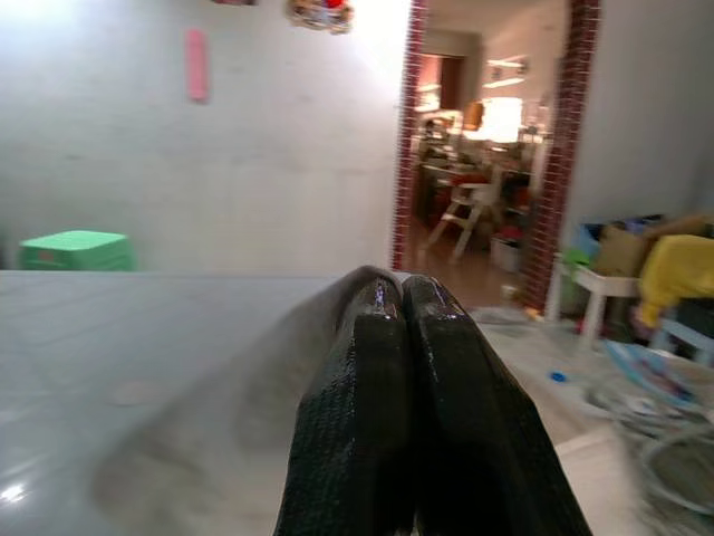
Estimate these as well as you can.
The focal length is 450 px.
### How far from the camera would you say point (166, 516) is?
30.2 cm

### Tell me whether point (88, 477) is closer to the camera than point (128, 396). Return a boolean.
true

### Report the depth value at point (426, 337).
7.0 cm

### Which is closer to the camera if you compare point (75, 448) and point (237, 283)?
point (75, 448)

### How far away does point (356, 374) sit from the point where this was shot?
6.4 cm

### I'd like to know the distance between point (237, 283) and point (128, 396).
39.8 cm

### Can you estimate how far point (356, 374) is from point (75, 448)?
39.9 cm

